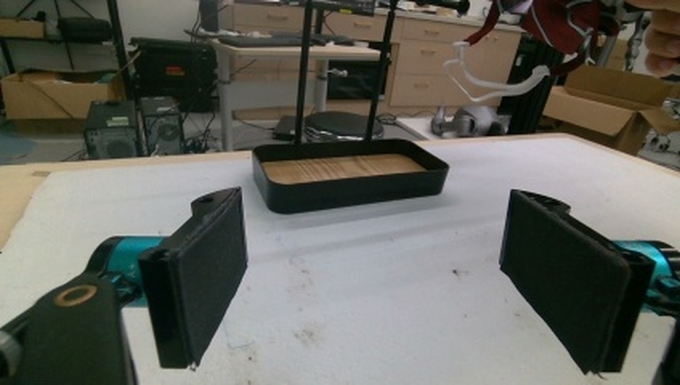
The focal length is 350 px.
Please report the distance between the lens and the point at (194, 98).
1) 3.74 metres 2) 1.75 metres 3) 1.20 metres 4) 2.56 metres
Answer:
4
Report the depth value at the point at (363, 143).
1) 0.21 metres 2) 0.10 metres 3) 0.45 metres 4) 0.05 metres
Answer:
3
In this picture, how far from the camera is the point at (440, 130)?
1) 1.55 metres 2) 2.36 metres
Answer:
2
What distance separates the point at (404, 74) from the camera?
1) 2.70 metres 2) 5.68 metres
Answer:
1
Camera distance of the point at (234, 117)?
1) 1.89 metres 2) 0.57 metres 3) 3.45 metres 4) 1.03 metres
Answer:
1
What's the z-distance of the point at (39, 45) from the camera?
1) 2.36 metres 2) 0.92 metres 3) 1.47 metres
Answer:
1
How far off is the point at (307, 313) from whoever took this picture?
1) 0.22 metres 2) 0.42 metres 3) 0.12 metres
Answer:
1
